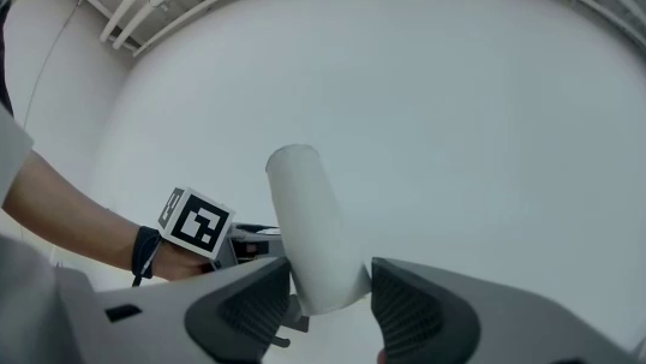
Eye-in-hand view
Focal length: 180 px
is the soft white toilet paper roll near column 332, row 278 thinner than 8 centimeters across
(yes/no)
yes
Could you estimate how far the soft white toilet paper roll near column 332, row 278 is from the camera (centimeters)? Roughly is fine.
about 10 centimeters
